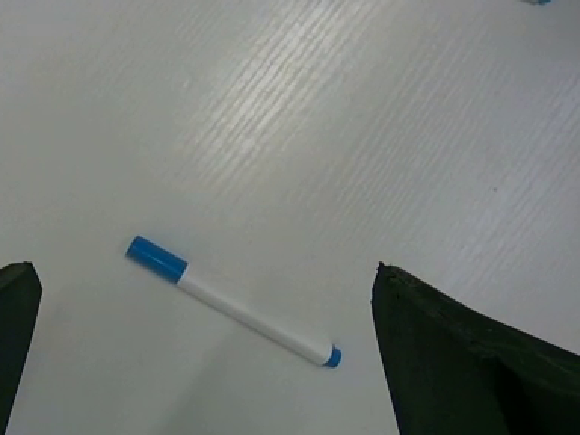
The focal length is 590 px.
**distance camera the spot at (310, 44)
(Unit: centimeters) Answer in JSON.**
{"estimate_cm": 31.1}

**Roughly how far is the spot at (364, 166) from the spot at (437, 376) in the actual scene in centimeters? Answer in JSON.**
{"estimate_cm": 21.5}

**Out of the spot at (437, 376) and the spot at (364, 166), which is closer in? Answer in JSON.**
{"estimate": "spot at (437, 376)"}

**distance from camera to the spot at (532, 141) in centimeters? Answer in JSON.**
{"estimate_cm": 33.1}

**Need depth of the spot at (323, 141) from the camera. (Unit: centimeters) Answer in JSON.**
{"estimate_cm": 31.2}

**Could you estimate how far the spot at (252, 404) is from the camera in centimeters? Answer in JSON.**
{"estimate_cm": 30.7}

